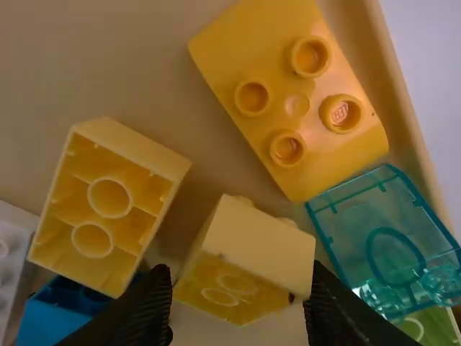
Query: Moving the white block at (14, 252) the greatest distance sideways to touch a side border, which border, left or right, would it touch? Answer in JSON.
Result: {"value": "right"}
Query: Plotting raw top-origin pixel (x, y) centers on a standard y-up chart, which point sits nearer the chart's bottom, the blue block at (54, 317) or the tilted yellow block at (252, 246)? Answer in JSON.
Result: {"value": "the tilted yellow block"}
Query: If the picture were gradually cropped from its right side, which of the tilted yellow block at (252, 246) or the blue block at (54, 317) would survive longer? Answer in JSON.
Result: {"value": "the blue block"}
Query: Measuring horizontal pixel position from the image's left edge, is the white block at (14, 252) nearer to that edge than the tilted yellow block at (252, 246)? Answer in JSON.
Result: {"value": "yes"}
